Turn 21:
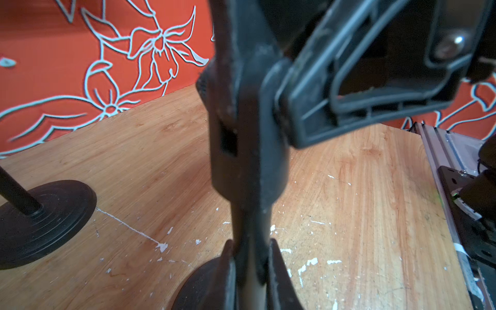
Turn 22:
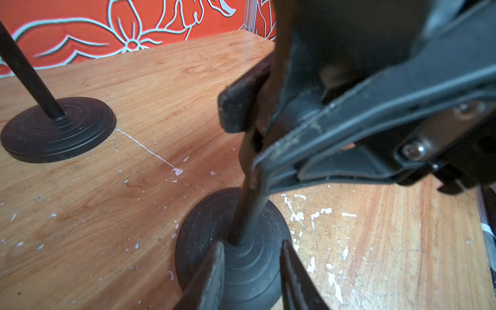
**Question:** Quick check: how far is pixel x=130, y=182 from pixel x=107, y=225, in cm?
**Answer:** 4.8 centimeters

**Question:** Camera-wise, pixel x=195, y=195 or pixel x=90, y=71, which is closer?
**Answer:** Pixel x=195, y=195

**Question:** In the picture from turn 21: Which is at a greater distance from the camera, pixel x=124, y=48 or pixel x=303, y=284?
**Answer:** Pixel x=124, y=48

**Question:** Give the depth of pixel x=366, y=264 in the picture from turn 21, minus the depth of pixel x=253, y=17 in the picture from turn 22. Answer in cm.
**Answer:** -49.2 centimeters

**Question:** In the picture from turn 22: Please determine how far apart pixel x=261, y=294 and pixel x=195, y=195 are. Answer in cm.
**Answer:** 11.5 centimeters

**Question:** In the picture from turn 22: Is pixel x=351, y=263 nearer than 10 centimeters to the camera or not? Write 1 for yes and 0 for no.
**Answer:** 0

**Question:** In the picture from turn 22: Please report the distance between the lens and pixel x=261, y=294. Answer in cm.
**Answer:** 14.5 centimeters

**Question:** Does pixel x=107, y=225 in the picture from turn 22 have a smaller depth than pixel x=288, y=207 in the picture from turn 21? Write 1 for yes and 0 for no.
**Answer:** 1

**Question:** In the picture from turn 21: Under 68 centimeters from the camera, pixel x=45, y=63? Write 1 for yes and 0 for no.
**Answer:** 1

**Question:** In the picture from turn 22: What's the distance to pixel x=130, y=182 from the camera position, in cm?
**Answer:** 20.8 centimeters

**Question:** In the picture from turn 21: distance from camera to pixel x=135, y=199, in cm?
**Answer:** 27.4 centimeters

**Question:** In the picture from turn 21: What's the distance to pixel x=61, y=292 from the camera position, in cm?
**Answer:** 18.7 centimeters

